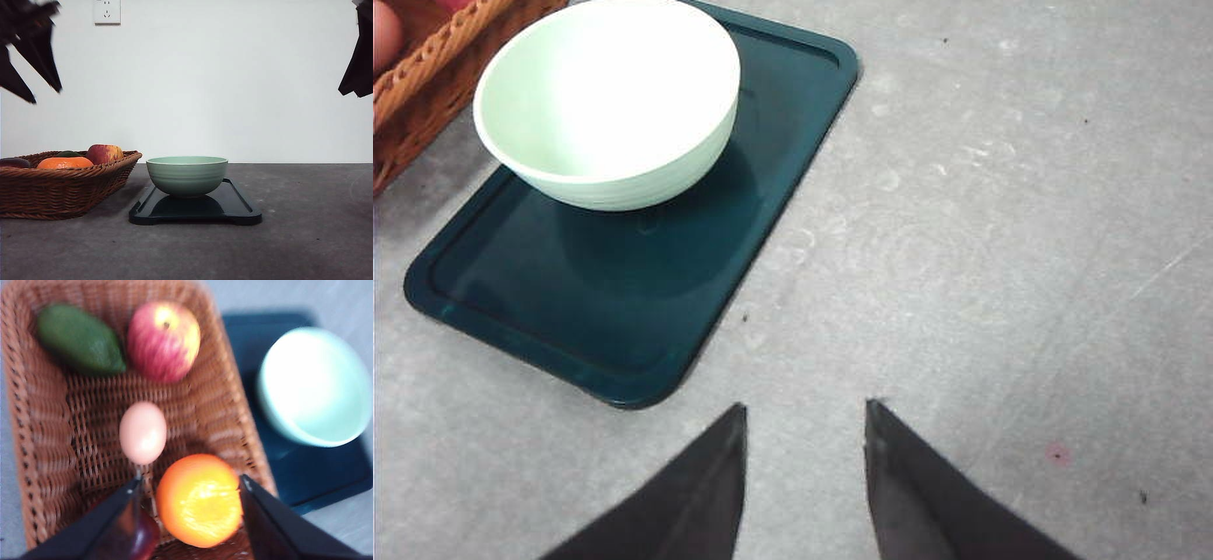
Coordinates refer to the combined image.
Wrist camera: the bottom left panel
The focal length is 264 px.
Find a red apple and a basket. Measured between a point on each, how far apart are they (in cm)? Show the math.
Red apple: pixel (163, 342), depth ~ 23.3 cm
Basket: pixel (46, 426), depth ~ 22.3 cm
Offset across the image ~ 12.1 cm
Depth offset = 23.3 - 22.3 = 1.0 cm
Straight-line distance = sqrt(offset across the image**2 + depth offset**2) = sqrt(12.1**2 + 1.0**2) = 12.1 cm
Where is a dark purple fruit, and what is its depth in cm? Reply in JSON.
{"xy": [145, 536], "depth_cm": 20.4}
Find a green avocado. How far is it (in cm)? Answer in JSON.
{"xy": [82, 338], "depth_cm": 23.1}
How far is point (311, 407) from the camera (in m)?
0.35
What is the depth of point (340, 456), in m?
0.35
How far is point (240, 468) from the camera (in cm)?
26.1
